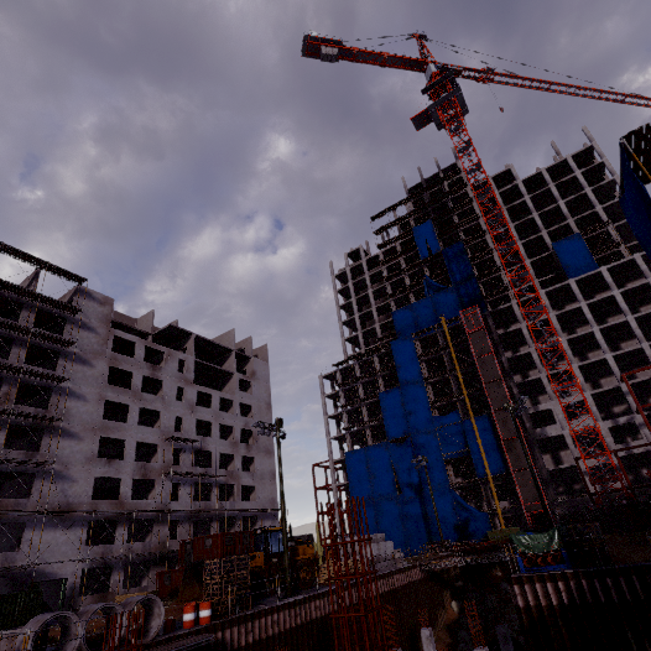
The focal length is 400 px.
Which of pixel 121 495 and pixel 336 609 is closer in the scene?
pixel 336 609

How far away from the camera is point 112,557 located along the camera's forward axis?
117ft

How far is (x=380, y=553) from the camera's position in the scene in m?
33.4

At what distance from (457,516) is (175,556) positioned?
3530 cm

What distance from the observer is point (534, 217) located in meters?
67.1

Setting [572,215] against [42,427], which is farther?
[572,215]

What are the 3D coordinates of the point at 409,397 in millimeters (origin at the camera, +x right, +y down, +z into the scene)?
(13259, 11591, 61608)

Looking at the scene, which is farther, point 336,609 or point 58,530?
point 58,530

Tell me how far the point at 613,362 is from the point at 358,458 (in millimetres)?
38028

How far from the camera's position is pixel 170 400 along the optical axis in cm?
4971

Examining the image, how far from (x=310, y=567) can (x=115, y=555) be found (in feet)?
72.4

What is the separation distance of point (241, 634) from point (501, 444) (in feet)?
146

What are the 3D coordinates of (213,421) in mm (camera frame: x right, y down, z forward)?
(-15299, 13347, 54181)

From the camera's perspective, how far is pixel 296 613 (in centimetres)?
2240

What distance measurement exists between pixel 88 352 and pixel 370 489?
42.8 m

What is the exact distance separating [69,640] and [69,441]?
29137mm

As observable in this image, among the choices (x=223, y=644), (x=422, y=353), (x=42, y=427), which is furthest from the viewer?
(x=422, y=353)

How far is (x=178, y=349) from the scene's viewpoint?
58.3 m

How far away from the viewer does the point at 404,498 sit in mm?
55870

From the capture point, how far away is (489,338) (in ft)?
189

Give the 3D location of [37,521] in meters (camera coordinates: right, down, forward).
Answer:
(-24.60, 16.91, 33.72)

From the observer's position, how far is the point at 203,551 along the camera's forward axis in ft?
128

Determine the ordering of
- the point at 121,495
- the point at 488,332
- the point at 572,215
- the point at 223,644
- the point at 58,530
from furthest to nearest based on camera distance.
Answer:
the point at 572,215 → the point at 488,332 → the point at 121,495 → the point at 58,530 → the point at 223,644
